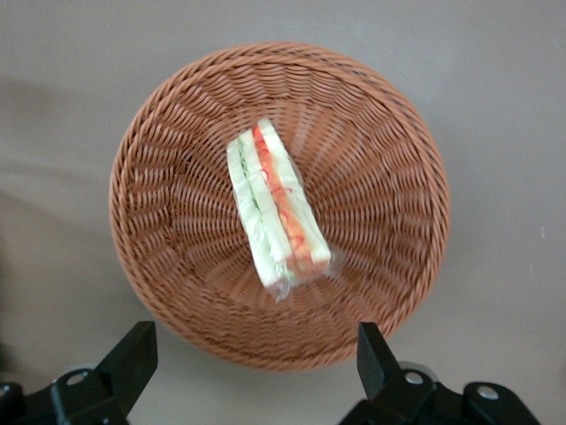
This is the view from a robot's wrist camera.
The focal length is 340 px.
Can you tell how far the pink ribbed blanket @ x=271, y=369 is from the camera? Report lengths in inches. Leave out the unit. not in view
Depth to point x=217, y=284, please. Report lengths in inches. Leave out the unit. 14
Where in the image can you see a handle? no handle visible
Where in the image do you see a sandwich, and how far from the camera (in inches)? x=276, y=208, 9 inches
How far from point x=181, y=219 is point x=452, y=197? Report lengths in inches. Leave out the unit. 11
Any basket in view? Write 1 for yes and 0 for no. 1
